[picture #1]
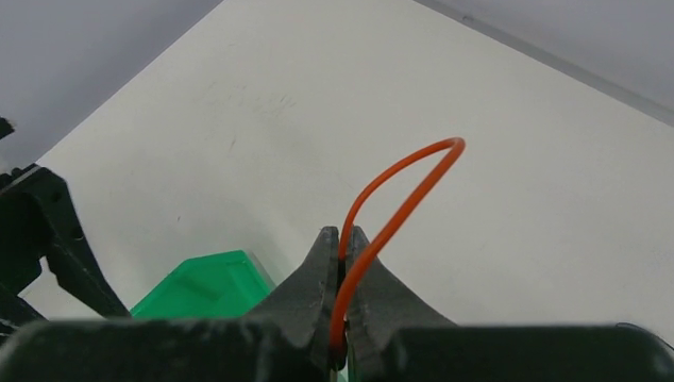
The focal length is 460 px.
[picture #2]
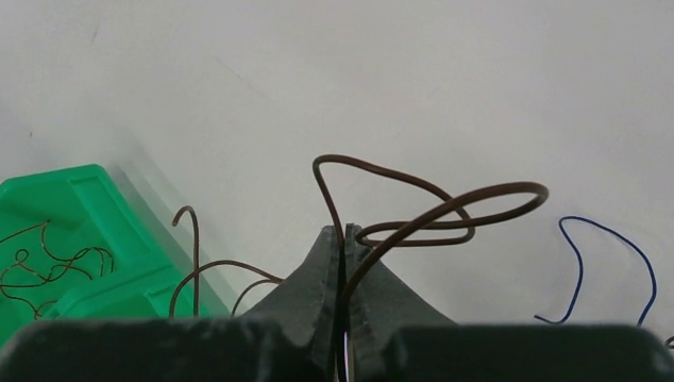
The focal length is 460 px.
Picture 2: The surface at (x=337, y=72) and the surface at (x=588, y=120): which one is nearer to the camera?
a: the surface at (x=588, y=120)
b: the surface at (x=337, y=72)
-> a
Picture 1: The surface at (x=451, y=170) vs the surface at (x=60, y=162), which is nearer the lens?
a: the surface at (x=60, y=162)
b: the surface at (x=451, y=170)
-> b
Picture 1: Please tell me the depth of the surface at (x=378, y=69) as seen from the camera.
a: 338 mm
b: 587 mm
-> b
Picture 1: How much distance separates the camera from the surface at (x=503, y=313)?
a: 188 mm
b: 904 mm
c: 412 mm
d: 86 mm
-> c
